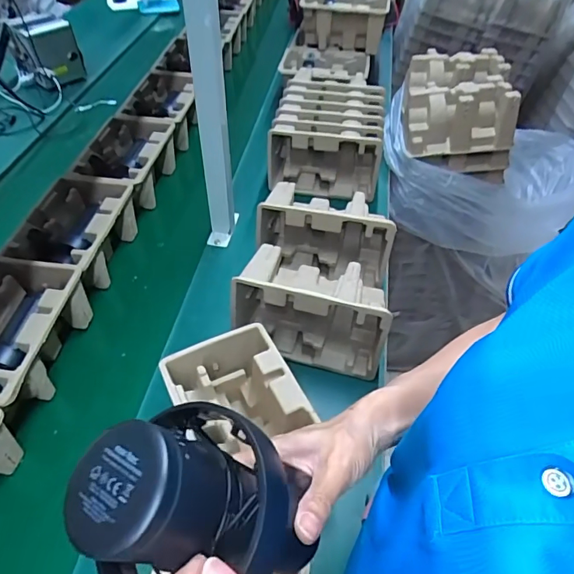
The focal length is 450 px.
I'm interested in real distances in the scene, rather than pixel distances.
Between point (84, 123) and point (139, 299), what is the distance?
0.64 m

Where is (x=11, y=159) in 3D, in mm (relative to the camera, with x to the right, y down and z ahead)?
(-635, -294, 1046)

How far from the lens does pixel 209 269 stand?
812mm

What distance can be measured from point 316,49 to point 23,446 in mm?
1140

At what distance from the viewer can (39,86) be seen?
119.9 centimetres

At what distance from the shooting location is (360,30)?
47.12 inches

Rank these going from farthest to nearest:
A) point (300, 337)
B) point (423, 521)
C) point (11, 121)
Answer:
point (11, 121)
point (300, 337)
point (423, 521)

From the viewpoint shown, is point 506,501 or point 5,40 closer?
point 506,501

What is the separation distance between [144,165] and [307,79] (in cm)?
43.9

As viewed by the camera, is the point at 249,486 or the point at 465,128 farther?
the point at 465,128

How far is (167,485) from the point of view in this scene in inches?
7.46

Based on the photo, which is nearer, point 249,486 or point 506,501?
point 506,501

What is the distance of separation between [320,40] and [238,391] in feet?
3.28

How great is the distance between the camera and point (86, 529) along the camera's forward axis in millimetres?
181

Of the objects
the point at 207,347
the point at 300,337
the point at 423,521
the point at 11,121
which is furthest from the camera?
the point at 11,121

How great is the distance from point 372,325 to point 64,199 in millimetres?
581

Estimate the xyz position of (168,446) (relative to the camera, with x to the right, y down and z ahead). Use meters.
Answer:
(-0.051, 0.069, 0.196)

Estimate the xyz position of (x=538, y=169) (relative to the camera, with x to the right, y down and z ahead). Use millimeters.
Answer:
(717, -335, 1293)

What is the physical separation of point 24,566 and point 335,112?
3.027ft

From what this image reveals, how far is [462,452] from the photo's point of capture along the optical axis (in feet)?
0.71

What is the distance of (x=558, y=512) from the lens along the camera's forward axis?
173 millimetres

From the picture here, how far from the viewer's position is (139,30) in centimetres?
156.4

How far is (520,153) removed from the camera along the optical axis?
128.4 cm
